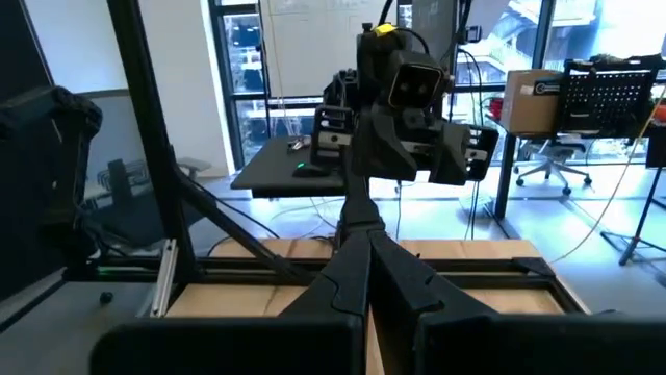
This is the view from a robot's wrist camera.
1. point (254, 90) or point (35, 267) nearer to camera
point (35, 267)
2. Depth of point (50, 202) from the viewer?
approx. 0.7 meters
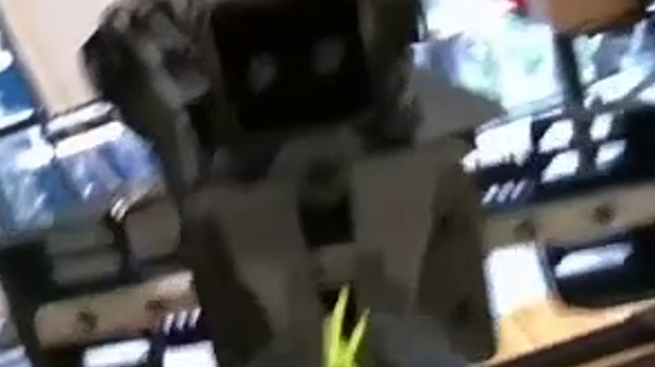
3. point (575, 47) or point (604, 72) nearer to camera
point (575, 47)
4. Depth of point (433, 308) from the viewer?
approx. 0.2 meters
